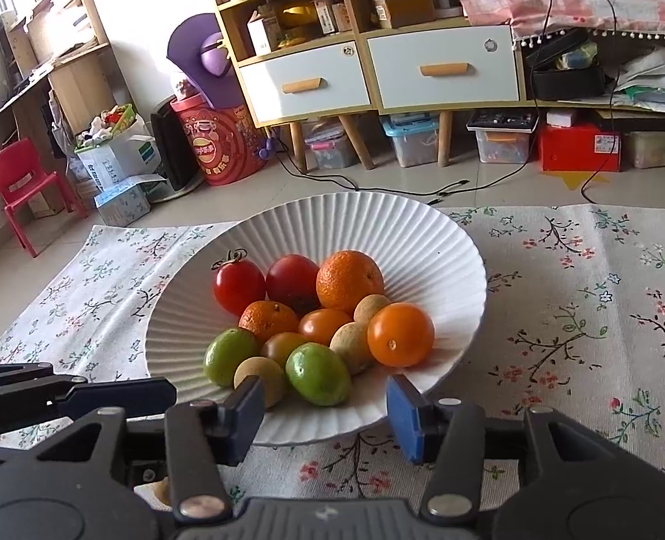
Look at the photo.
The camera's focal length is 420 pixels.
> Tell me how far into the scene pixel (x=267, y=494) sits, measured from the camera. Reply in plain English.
Close to 18.7 centimetres.
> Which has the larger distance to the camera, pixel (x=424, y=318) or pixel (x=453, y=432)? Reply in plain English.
Pixel (x=424, y=318) is farther.
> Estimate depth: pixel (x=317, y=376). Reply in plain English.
Depth: 18.6 centimetres.
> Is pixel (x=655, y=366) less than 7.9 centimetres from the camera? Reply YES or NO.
NO
